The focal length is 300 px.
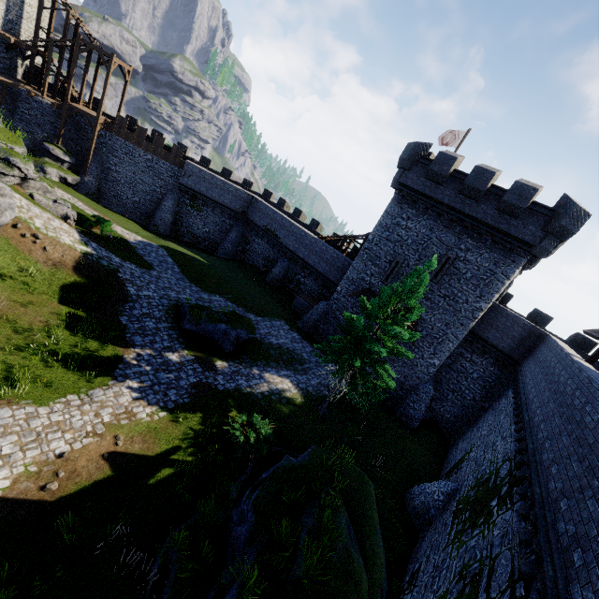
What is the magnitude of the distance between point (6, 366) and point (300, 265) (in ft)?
80.4

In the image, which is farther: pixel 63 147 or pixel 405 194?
pixel 63 147

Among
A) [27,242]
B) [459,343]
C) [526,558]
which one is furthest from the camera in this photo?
[459,343]

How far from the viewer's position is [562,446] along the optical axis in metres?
7.78

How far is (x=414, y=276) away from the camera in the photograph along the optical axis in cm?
1427

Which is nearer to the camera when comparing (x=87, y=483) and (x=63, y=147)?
(x=87, y=483)

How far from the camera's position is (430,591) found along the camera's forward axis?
949cm

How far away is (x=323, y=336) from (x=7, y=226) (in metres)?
21.0

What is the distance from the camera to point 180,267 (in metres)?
25.1

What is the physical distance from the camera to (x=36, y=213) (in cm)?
1617

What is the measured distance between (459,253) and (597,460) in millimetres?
16244

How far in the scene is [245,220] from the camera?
3669cm

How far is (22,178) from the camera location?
58.9 feet

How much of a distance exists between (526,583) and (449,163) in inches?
816

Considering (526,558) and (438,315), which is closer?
(526,558)

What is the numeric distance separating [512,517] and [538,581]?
3727mm

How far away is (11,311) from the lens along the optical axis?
42.8 ft

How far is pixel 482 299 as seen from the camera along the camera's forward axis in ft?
64.4

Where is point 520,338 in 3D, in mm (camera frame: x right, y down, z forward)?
(15128, 2655, 20469)

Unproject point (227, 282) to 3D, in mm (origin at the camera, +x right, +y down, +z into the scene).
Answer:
(-6526, -1578, 27297)

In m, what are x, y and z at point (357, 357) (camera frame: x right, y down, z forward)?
(2.91, 2.91, 15.16)

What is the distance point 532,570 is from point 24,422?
1453 cm

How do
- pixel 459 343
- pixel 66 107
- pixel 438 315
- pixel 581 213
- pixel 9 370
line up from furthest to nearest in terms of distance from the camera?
pixel 66 107 > pixel 459 343 > pixel 438 315 > pixel 581 213 > pixel 9 370
